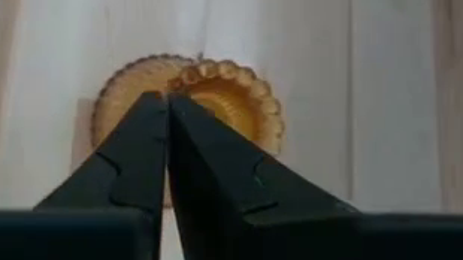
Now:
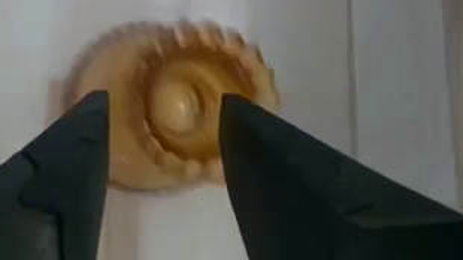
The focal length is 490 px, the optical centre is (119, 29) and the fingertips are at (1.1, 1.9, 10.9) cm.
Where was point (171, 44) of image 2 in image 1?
[193, 71]
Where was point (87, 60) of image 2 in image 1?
[113, 83]
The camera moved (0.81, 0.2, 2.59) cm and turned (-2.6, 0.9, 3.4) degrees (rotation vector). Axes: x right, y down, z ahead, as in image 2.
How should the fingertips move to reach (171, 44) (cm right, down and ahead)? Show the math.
Same point in image 1: (193, 71)
Lens distortion: small, but the point shifts too little to triangulate reliably
Depth ≈ 11.8 cm
Right of the camera = (x - centre x) * depth / focal length = (171 - 119) * 11.8 / 490 = 1.3 cm
Down from the camera = (y - centre y) * depth / focal length = (44 - 29) * 11.8 / 490 = 0.4 cm
From the fingertips = (right, down, depth) - fingertips = (1.3, 0.4, 11.8) - (1.1, 1.9, 10.9) = (0.2, -1.5, 0.9) cm
Between the fingers? maybe
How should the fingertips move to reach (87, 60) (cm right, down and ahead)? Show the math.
Same point in image 1: (113, 83)
Lens distortion: small
Without the rotation = (113, 83) rotated by (2.6, -0.9, -3.4) degrees = (108, 61)
Disparity in x = 108 - 87 = 21 px
Pixels from centre = 108 - 119 = -11 px
Depth = (focal length * move right - pixels from centre * move ahead) / disparity = (490 * 0.81 - (-11) * 2.59) / 21 = (396.9 - (-28.49)) / 21 = 425.39 / 21 = 20.3 cm
Right of the camera = (x - centre x) * depth / focal length = (87 - 119) * 20.3 / 490 = -1.3 cm
Down from the camera = (y - centre y) * depth / focal length = (60 - 29) * 20.3 / 490 = 1.3 cm
From the fingertips = (right, down, depth) - fingertips = (-1.3, 1.3, 20.3) - (1.1, 1.9, 10.9) = (-2.4, -0.6, 9.4) cm
Between the fingers? no
